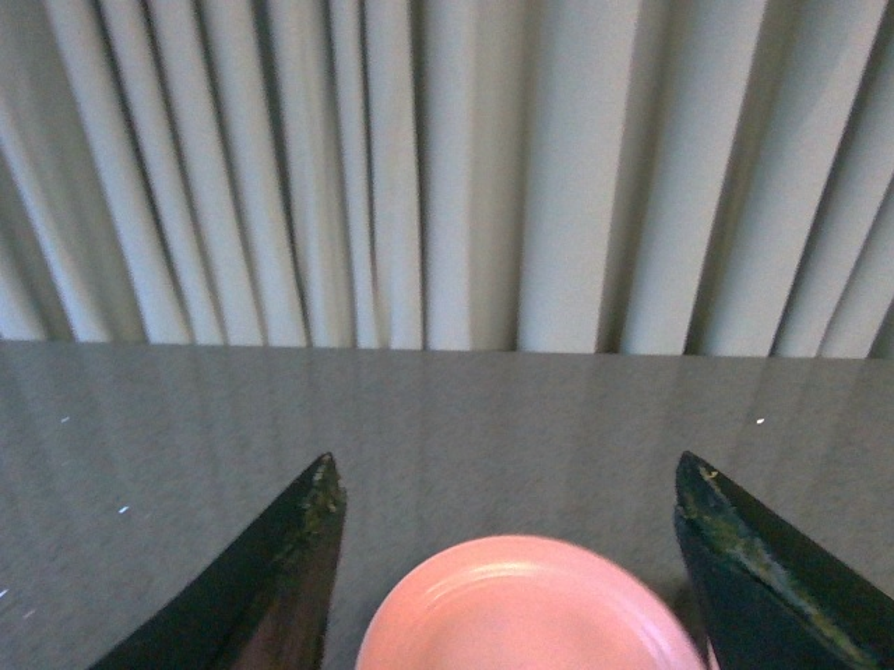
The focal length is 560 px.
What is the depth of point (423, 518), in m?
0.44
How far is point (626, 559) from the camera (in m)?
0.41
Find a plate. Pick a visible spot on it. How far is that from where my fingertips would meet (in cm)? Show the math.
Where the fingertips would meet: pixel (495, 460), depth ~ 10.2 cm
Plate: pixel (507, 600), depth ~ 36.4 cm
Ahead = object depth - fingertip depth = 36.4 - 10.2 = 26.2 cm
Right of the fingertips ~ 3.1 cm
Down from the fingertips ~ 14.8 cm
Distance = sqrt(ahead**2 + right**2 + down**2) = sqrt(26.2**2 + 3.1**2 + 14.8**2) = 30.3 cm
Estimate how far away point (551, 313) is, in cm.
65.1
